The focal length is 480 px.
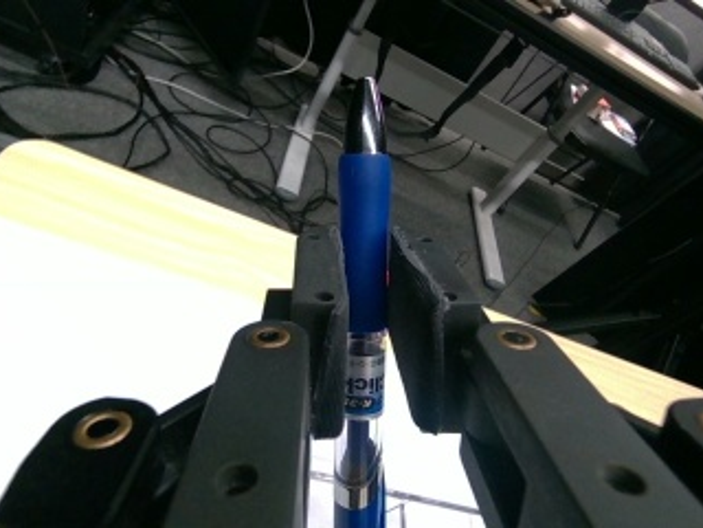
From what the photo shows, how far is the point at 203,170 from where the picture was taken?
127.1 centimetres

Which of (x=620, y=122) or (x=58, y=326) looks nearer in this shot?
(x=58, y=326)

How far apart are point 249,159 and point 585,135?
1178mm

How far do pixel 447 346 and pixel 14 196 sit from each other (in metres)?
0.310

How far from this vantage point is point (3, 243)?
0.251 m

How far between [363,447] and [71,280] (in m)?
0.221

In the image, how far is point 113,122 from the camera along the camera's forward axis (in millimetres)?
1218

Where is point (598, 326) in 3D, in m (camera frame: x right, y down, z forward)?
(0.707, 0.180, 1.390)

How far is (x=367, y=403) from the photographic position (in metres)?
0.105

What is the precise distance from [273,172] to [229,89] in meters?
0.379

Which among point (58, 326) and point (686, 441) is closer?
point (686, 441)

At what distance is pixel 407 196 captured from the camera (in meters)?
1.680

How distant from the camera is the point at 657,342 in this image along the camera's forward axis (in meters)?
1.344

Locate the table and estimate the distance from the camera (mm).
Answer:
(119, 221), 312 mm

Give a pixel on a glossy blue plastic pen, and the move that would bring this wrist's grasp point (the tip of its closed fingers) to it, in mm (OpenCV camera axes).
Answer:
[365,236], offset (-2, -8, -8)

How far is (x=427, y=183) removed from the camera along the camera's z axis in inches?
70.64

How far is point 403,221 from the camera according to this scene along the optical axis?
5.163 feet

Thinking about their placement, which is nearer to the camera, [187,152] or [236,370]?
[236,370]

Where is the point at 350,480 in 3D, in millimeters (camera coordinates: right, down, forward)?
(0, 48, 106)
